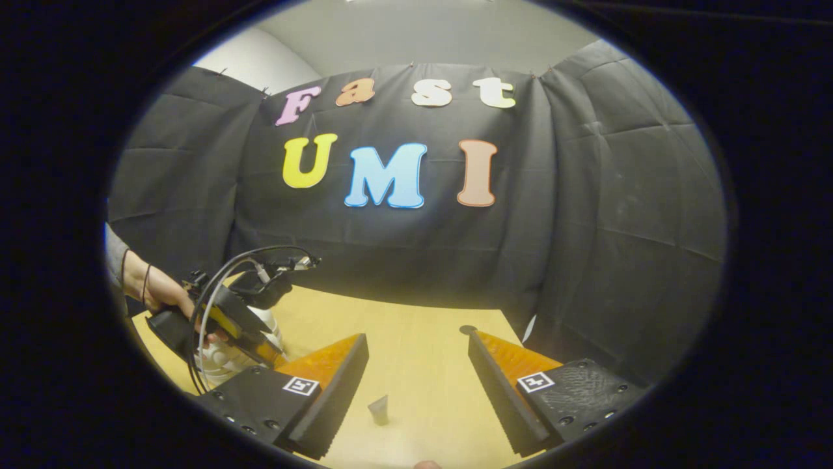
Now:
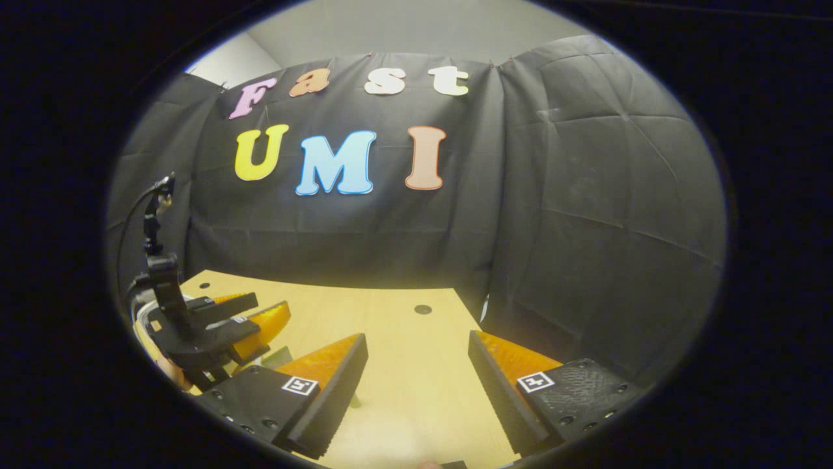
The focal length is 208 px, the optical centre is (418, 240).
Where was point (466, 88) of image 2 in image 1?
[512, 101]
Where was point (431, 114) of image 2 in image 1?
[480, 127]
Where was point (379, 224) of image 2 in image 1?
[429, 240]
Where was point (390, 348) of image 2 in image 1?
[429, 370]
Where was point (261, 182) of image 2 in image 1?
[310, 190]
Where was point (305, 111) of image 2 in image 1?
[353, 121]
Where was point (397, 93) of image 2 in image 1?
[445, 105]
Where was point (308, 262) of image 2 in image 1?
[353, 273]
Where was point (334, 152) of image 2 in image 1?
[385, 164]
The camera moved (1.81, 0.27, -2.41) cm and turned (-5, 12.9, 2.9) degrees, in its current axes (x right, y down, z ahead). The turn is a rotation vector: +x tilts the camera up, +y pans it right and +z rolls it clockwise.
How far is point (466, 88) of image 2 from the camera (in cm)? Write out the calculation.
Same point in image 1: (512, 101)
Lens distortion: too large to triangulate
Depth: about 74.4 cm
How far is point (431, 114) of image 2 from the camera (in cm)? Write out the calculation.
Same point in image 1: (480, 127)
Lens distortion: too large to triangulate
Depth: about 75.8 cm
